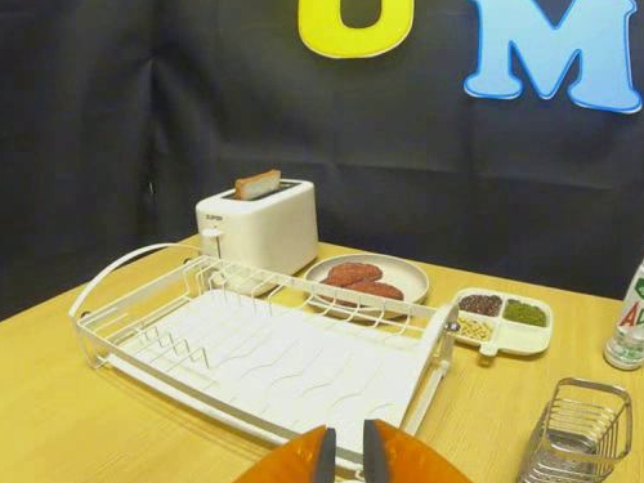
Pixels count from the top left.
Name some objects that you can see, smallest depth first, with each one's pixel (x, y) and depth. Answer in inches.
- white dish rack: [274, 358]; 19.3 in
- white divided tray: [492, 334]; 21.4 in
- white toaster: [276, 229]; 25.8 in
- white plate: [399, 273]; 29.2 in

